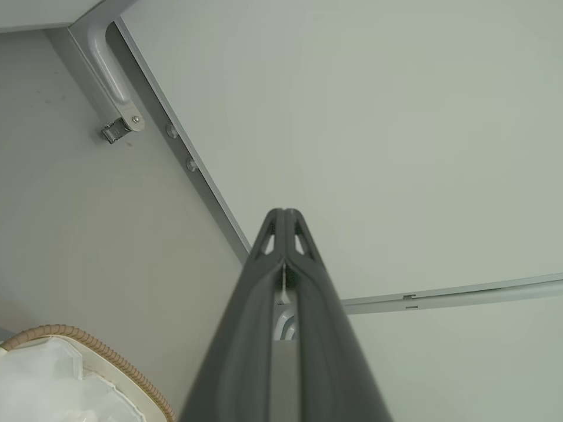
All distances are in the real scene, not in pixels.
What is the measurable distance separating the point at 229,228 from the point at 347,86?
0.56 meters

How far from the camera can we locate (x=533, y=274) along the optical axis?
727mm

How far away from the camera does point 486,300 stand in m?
0.81

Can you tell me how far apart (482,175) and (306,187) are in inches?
14.89

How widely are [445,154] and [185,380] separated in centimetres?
73.4

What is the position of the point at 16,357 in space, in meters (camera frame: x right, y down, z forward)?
(-0.288, 0.160, 0.294)

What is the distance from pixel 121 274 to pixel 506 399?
1397 millimetres

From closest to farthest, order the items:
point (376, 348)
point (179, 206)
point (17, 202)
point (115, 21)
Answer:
point (17, 202), point (115, 21), point (179, 206), point (376, 348)

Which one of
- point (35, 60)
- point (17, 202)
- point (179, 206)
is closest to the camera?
point (17, 202)

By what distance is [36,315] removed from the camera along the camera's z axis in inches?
15.85

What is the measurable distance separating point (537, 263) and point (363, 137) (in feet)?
1.83

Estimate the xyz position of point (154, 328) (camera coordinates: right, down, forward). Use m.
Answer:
(-0.261, 0.242, 0.587)

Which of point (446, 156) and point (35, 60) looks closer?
point (35, 60)

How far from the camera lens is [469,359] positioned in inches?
38.19

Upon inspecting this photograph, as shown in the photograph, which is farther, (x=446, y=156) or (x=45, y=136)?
(x=446, y=156)

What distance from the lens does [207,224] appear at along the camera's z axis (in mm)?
824

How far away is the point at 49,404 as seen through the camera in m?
0.35

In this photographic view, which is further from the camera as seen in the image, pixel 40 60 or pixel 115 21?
pixel 115 21

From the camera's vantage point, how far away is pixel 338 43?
1.684ft

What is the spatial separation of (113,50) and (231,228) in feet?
1.87

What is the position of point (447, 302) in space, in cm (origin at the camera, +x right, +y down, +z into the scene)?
(48.7, 27.0, 84.5)

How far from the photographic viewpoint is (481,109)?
52.5 centimetres

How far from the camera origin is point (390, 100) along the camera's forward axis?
0.55 metres
